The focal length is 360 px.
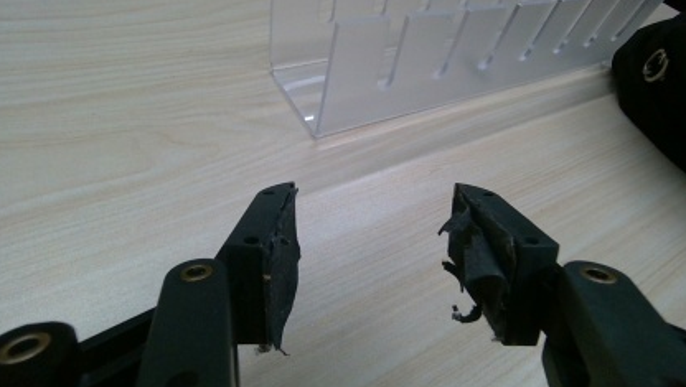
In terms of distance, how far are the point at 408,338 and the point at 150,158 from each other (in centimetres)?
14.4

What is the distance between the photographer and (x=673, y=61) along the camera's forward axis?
0.242m

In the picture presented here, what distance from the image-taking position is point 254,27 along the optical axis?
0.847 ft

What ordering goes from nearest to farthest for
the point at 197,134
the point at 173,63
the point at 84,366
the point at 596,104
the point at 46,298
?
the point at 84,366 < the point at 46,298 < the point at 197,134 < the point at 173,63 < the point at 596,104

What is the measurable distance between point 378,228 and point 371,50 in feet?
0.275

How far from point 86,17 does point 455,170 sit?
25.2 cm

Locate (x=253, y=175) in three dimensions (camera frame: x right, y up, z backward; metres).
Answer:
(-0.045, 0.009, -0.178)

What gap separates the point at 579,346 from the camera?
0.192 feet

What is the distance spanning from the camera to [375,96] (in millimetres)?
196

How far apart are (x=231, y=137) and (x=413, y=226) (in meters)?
0.105

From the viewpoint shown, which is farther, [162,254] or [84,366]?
[162,254]

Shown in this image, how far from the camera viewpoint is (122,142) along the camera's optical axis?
17.4 cm

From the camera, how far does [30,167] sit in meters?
0.157

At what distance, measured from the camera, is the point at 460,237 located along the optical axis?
98 mm

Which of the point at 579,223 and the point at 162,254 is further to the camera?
the point at 579,223

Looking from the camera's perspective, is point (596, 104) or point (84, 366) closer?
point (84, 366)

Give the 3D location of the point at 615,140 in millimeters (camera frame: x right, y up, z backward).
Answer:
(201, 39, -261)

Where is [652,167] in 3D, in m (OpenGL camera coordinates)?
(0.219, 0.019, -0.250)

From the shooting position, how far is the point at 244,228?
79mm

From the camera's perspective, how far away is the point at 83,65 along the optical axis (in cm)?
20.1

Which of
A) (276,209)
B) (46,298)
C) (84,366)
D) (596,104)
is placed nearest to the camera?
(84,366)

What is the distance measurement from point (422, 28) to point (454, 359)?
0.488 ft
